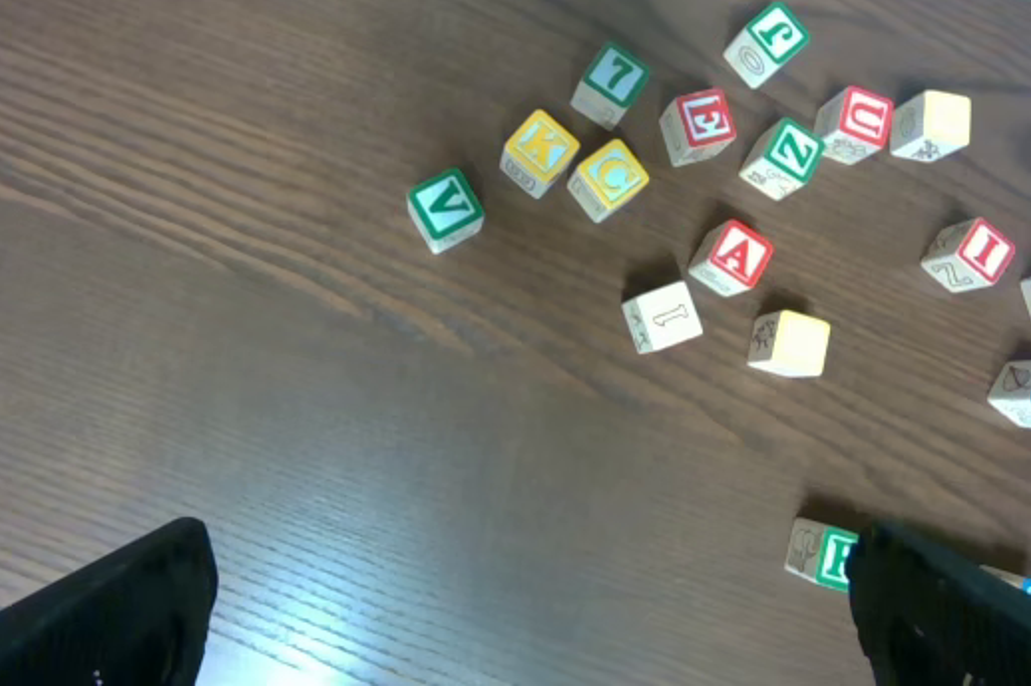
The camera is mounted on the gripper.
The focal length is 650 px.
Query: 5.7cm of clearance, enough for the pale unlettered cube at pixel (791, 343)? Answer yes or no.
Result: yes
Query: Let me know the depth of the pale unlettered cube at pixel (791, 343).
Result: Approximately 0.349m.
